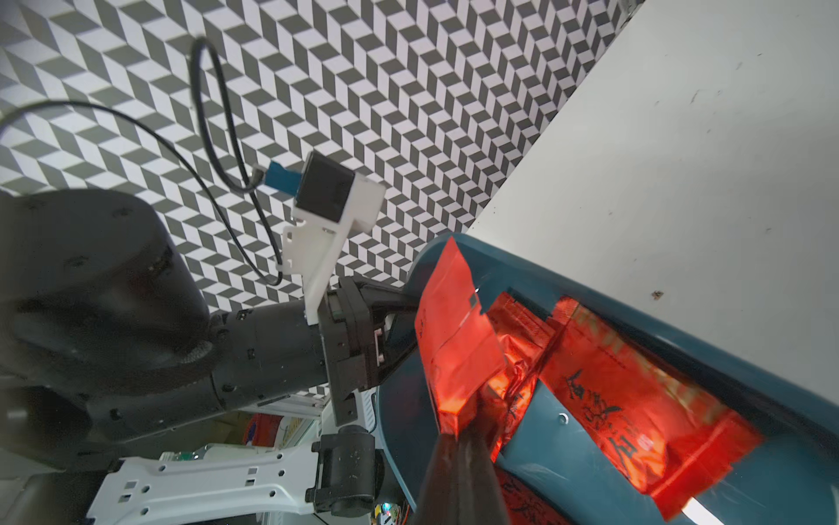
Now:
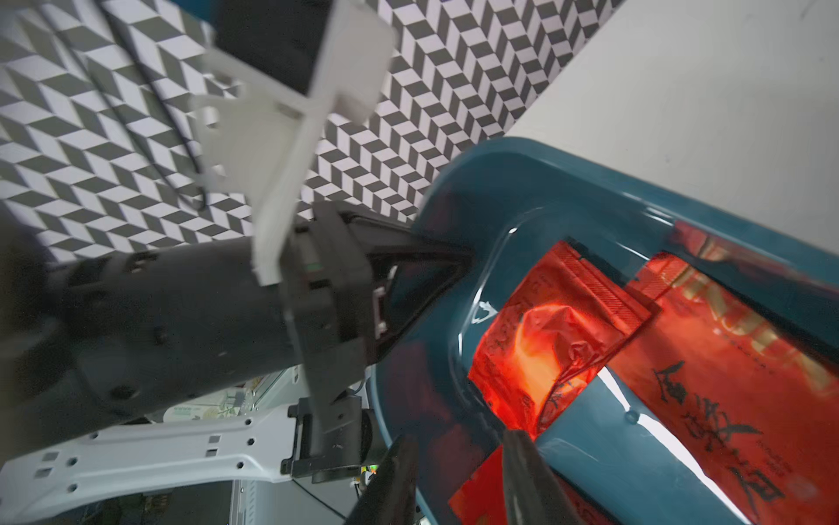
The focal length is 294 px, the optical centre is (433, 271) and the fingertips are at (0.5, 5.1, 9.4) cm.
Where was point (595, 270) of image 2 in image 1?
[524, 308]
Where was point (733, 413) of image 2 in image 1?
[608, 399]
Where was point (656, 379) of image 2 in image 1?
[566, 384]
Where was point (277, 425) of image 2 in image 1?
[303, 458]
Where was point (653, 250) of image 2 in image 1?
[558, 295]
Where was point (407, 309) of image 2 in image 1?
[401, 348]
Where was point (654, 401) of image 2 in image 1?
[566, 400]
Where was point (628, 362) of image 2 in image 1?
[551, 374]
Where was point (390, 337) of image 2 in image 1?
[388, 366]
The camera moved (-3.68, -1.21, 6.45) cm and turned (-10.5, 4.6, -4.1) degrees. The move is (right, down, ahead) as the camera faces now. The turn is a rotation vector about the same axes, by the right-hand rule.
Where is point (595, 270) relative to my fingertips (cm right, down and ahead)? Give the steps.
Match in image 1: (524, 308)
Lens distortion: small
Corrected for the turn = (524, 308) rotated by (10.5, -4.6, 4.1) degrees = (497, 259)
Parallax in x = 497 - 595 = -98 px
Pixels from centre = 497 - 433 = 64 px
Depth = (focal length * move right - pixels from centre * move ahead) / parallax = (294 * (-3.68) - 64 * 6.45) / (-98) = (-1081.92 - 412.8) / (-98) = -1494.72 / (-98) = 15.3 cm
Right of the camera = (x - centre x) * depth / focal length = (595 - 433) * 15.3 / 294 = 8.4 cm
Down from the camera = (y - centre y) * depth / focal length = (270 - 271) * 15.3 / 294 = -0.1 cm
Offset = (right, down, depth) - fingertips = (8.4, -0.1, 15.3) - (0.5, 5.1, 9.4) = (7.9, -5.2, 5.9) cm
Between the fingers? no
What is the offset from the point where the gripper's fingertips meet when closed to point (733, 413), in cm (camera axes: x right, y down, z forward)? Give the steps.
Match in image 1: (608, 399)
Lens distortion: small
Corrected for the turn = (608, 399) rotated by (10.5, -4.6, 4.1) degrees = (561, 345)
Parallax in x = 561 - 733 = -172 px
Pixels from centre = 561 - 433 = 128 px
Depth = (focal length * move right - pixels from centre * move ahead) / parallax = (294 * (-3.68) - 128 * 6.45) / (-172) = (-1081.92 - 825.6) / (-172) = -1907.52 / (-172) = 11.1 cm
Right of the camera ~ 11.4 cm
Down from the camera ~ 5.0 cm
Offset = (right, down, depth) - fingertips = (11.4, 5.0, 11.1) - (0.5, 5.1, 9.4) = (10.9, -0.1, 1.7) cm
Between the fingers? no
